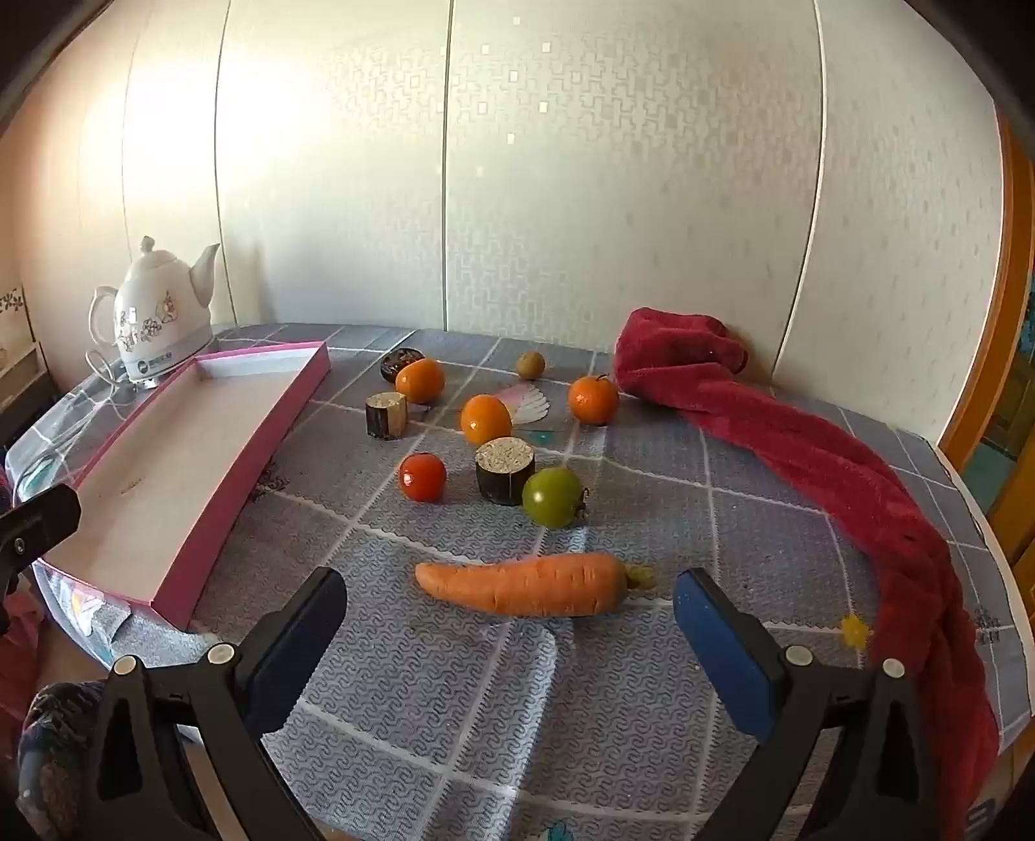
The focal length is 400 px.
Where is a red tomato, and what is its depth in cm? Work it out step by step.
Pixel: (422, 471)
Edges: (422, 452), (422, 502)
Size in pixels = 502 − 452 = 50 px
Actual size ≈ 2.9 cm
Distance from the camera = focal length × actual size / size in pixels = 400 × 2.9 / 50 = 23.2 cm
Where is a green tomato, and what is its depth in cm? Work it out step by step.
Pixel: (551, 497)
Edges: (522, 497), (583, 497)
Size in pixels = 583 − 522 = 61 px
Actual size ≈ 3.3 cm
Distance from the camera = focal length × actual size / size in pixels = 400 × 3.3 / 61 = 21.6 cm
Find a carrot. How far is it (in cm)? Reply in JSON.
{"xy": [555, 585], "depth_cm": 16.3}
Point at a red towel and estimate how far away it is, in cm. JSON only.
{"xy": [673, 360], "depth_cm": 30.3}
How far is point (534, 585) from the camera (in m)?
0.16
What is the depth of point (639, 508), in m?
0.23
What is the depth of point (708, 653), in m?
0.08
